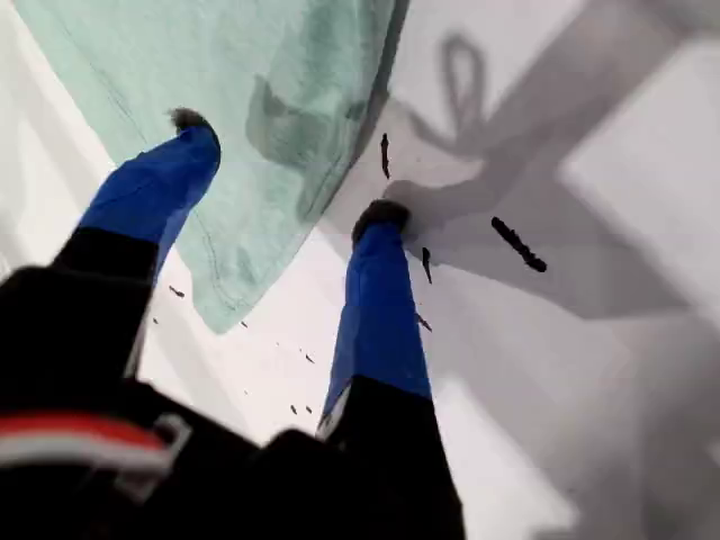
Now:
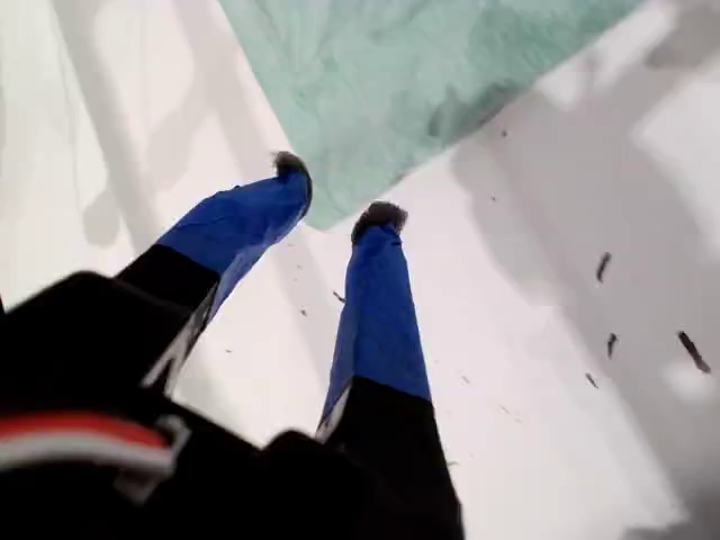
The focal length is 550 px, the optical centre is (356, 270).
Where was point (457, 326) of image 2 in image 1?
[298, 306]
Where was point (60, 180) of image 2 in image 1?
out of view
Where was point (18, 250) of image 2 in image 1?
out of view
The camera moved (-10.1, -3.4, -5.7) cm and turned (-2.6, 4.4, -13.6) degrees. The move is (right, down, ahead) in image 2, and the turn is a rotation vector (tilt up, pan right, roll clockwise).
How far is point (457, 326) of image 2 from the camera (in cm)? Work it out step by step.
Same point in image 1: (298, 306)
Lens distortion: small
Without the rotation = (298, 306) rotated by (2.6, -4.4, 13.6) degrees = (251, 262)
Shift in x = 251 - 457 = -206 px
Pixels from centre = 251 - 356 = -105 px
Depth = (focal length * move right - pixels from centre * move ahead) / shift = (550 * (-10.1) - (-105) * (-5.7)) / (-206) = (-5555 - 598.5) / (-206) = -6153.5 / (-206) = 29.9 cm
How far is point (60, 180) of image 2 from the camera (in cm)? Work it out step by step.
Same point in image 1: out of view, so can't triangulate
Estimated depth ≈ 59.6 cm
